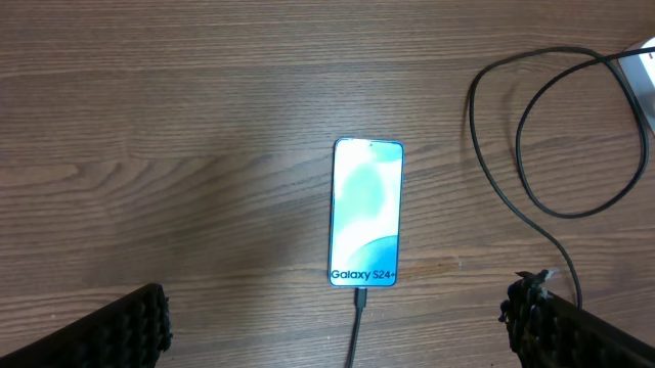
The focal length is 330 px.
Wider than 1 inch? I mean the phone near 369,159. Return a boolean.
True
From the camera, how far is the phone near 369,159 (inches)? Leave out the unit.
13.9
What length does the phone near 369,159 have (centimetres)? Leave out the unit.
15.6
